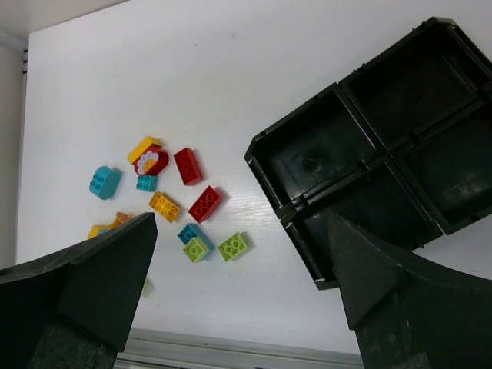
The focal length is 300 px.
Discarding the one that sits higher in the picture, which of the light green brick located at (234, 245) or the red lego located at (188, 168) is kept?
(A) the light green brick
(B) the red lego
A
If the picture loses rows of pixels from its top, does the light green brick located at (234, 245) outlast the red lego located at (188, 168)?
(A) yes
(B) no
A
